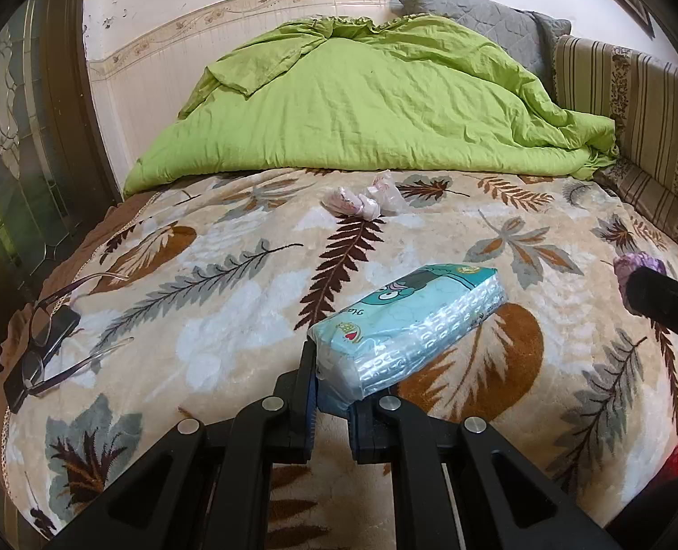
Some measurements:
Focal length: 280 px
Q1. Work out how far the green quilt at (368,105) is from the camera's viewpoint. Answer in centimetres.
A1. Estimated at 48.7 cm.

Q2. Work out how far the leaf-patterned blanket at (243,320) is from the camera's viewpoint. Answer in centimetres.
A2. Estimated at 20.8 cm.

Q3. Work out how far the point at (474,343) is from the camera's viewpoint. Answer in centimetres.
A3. Estimated at 17.9 cm.

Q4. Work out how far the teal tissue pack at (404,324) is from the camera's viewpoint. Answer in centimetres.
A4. Estimated at 8.8 cm.

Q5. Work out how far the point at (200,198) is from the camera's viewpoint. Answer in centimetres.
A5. Estimated at 42.6 cm.

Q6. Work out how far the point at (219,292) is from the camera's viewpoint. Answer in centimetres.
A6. Estimated at 23.8 cm.

